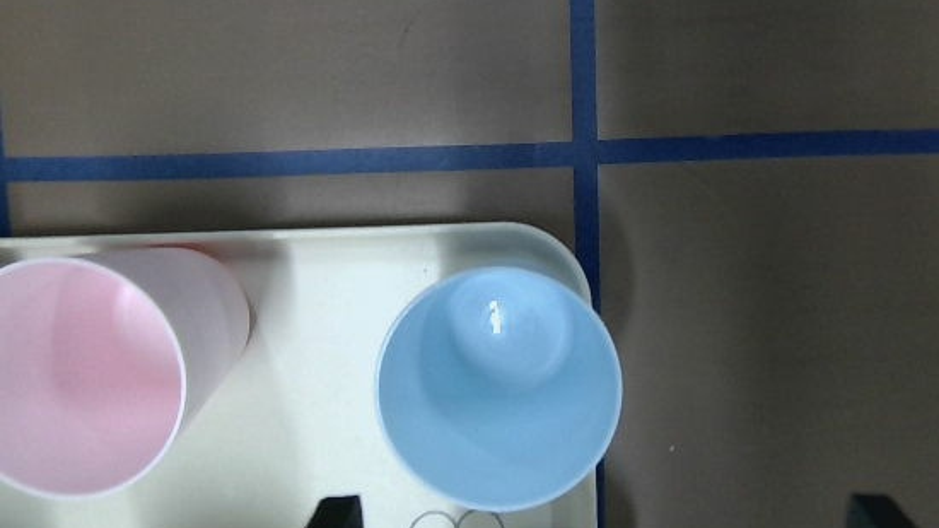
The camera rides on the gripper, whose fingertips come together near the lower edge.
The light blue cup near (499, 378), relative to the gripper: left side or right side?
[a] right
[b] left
[b] left
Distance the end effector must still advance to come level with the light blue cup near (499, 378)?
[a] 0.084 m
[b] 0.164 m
[b] 0.164 m
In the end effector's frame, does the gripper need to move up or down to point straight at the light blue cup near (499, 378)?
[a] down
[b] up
[a] down
